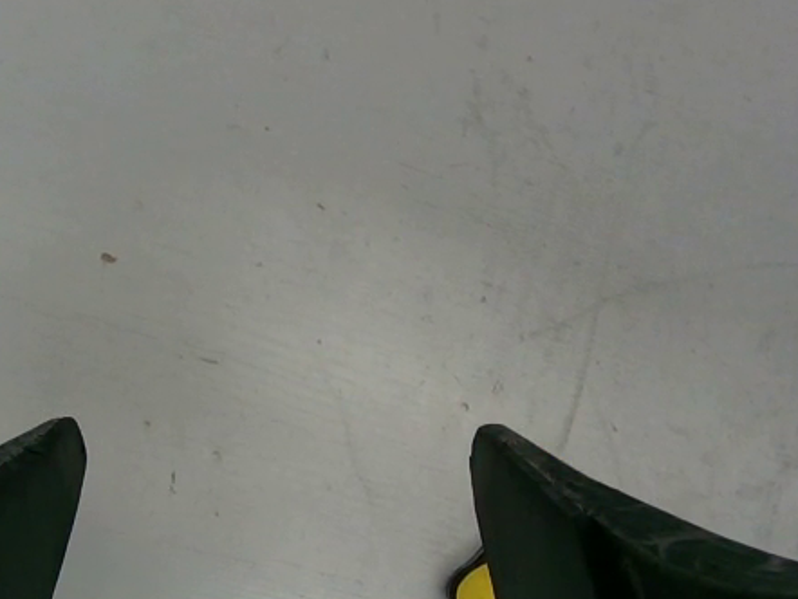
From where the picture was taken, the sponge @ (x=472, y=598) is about thirty-two centimetres away.
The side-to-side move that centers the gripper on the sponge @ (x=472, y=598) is eight centimetres right.
